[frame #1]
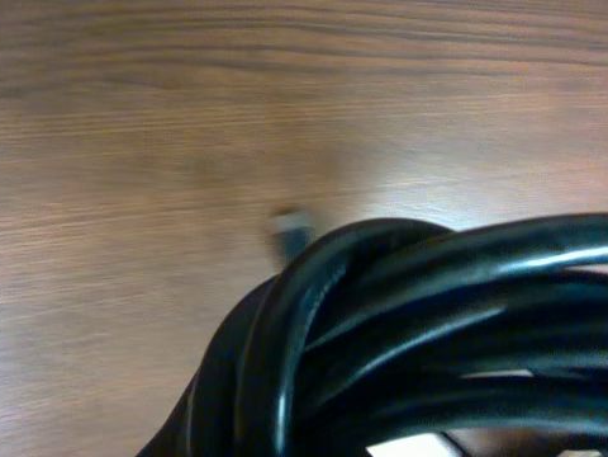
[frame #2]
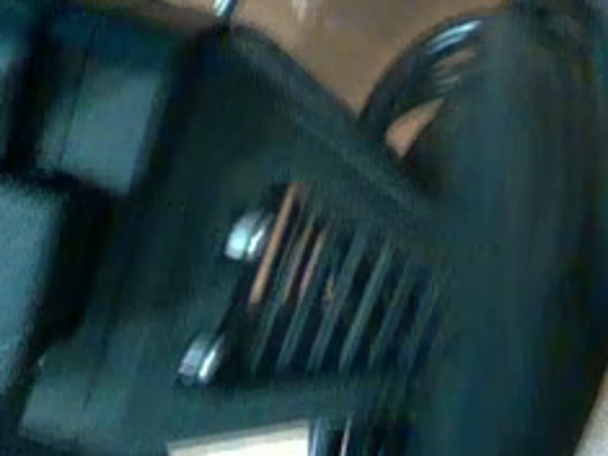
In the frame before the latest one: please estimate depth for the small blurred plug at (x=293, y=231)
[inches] 9.7
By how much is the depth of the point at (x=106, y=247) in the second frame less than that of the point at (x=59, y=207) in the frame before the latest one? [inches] 3.2
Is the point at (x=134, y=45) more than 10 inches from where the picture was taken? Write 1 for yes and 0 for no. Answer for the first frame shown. 0
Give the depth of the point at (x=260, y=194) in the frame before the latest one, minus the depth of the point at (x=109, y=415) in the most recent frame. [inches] 4.4
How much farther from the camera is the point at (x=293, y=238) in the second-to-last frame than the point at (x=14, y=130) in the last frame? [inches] 6.0
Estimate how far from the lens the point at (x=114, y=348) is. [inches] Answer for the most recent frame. 4.8
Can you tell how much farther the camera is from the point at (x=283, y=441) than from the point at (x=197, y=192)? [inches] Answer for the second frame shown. 16.5
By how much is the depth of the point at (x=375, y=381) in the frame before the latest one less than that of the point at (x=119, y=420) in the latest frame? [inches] 1.8
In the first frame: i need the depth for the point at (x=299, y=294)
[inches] 2.8
